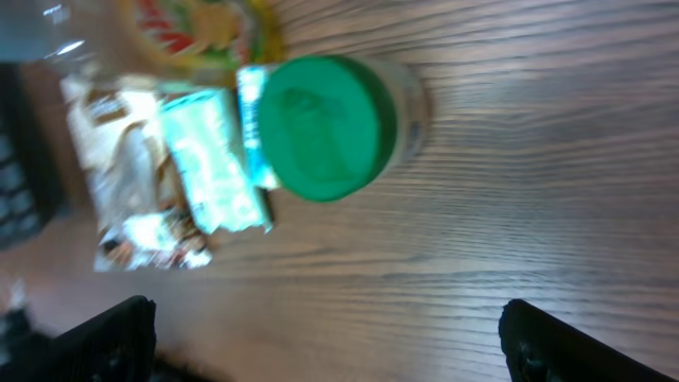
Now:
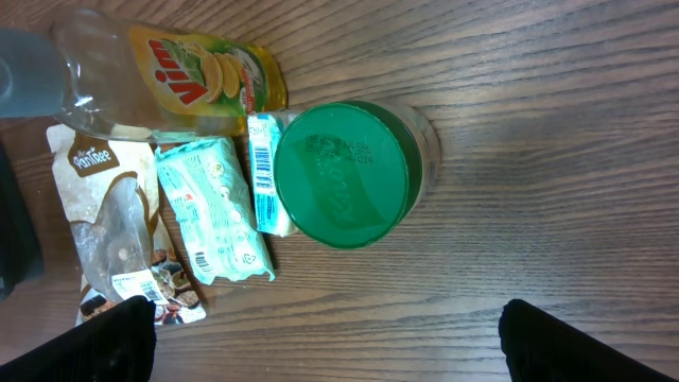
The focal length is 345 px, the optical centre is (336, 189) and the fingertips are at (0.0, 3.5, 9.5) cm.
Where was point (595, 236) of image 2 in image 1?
[581, 205]
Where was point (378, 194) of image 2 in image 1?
[349, 149]
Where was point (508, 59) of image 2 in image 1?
[506, 15]
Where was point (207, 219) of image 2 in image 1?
[207, 170]
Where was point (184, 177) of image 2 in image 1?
[185, 129]
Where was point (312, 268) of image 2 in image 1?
[306, 223]
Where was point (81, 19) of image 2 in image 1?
out of view
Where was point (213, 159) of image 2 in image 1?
[212, 112]
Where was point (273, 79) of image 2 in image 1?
[271, 31]
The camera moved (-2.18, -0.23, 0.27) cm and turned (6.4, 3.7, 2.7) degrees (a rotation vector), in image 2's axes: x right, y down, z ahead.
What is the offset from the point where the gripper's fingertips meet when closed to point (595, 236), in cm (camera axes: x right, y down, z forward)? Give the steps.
Same point in image 1: (581, 205)
Lens distortion: small
With the camera's turn undone = (581, 205) rotated by (-6.4, -3.7, -2.7) degrees = (552, 232)
Disparity in x = 552 - 595 = -43 px
Pixels from centre = 552 - 336 = 216 px
Depth = (focal length · move right - pixels from centre · move ahead) / disparity = (345 · (-2.18) - 216 · 0.27) / (-43) = (-752.1 - 58.32) / (-43) = -810.42 / (-43) = 18.8 cm
Right of the camera ≈ 14.3 cm
Down from the camera ≈ 2.6 cm
From the fingertips = (right, down, depth) - fingertips = (14.3, 2.6, 18.8) - (0.0, 3.5, 9.5) = (14.3, -0.9, 9.3) cm
Between the fingers? no
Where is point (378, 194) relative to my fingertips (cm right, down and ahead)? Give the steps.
Same point in image 1: (349, 149)
Lens distortion: small
With the camera's turn undone = (349, 149) rotated by (-6.4, -3.7, -2.7) degrees = (326, 188)
Disparity in x = 326 - 378 = -52 px
Pixels from centre = 326 - 336 = -10 px
Depth = (focal length · move right - pixels from centre · move ahead) / disparity = (345 · (-2.18) - (-10) · 0.27) / (-52) = (-752.1 - (-2.7)) / (-52) = -749.4 / (-52) = 14.4 cm
Right of the camera = (x - centre x) · depth / focal length = (378 - 336) · 14.4 / 345 = 1.8 cm
Down from the camera = (y - centre y) · depth / focal length = (194 - 189) · 14.4 / 345 = 0.2 cm
From the fingertips = (right, down, depth) - fingertips = (1.8, 0.2, 14.4) - (0.0, 3.5, 9.5) = (1.8, -3.3, 4.9) cm
Between the fingers? no
